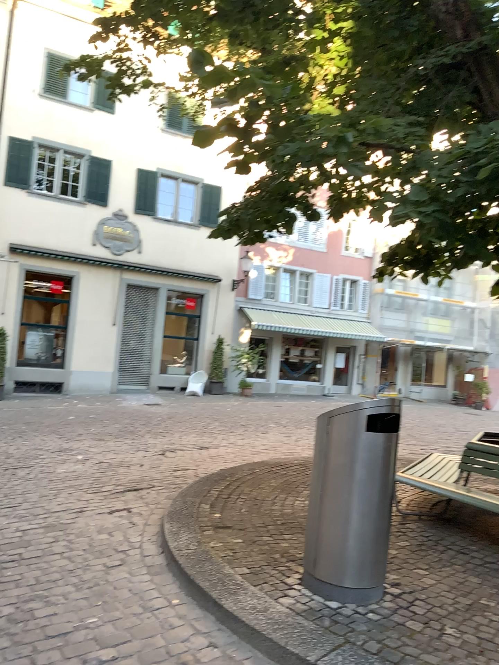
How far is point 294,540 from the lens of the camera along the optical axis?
405cm

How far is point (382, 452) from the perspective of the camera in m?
3.16

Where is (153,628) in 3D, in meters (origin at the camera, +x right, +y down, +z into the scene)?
(-0.50, 1.60, 2.92)

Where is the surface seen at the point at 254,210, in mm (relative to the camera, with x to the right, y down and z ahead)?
(50, -924, 4449)

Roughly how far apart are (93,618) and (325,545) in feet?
4.42

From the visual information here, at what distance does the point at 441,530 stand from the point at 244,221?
296cm

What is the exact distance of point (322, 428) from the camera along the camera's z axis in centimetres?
331

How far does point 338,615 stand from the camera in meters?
2.92

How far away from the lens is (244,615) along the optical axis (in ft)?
9.57

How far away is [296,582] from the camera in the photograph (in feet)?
10.8

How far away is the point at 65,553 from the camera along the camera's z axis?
12.6 feet

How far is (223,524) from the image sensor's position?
14.2 feet

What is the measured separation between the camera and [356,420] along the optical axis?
3.26 meters

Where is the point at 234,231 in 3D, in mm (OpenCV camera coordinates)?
(-116, -750, 4406)
